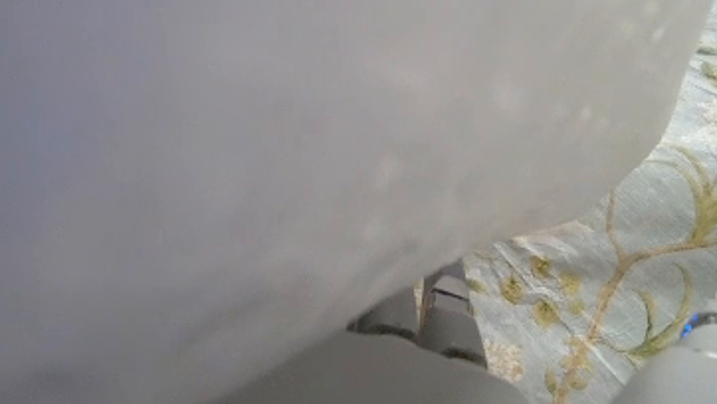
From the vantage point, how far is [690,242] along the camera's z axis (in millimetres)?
445

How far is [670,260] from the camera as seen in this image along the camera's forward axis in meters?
0.451

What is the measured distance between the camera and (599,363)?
1.458ft

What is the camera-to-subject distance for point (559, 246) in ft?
1.696

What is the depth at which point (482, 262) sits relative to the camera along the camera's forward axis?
566 millimetres

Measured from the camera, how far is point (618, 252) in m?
0.481

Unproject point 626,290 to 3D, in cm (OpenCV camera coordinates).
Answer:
(31.3, 9.4, 46.5)

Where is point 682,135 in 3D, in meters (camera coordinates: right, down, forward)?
(0.405, -0.078, 0.500)

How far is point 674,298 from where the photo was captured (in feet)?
1.438

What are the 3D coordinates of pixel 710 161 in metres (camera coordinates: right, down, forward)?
(0.417, -0.046, 0.467)

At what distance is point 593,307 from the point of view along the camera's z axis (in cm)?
47.5

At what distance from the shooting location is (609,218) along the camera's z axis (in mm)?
497
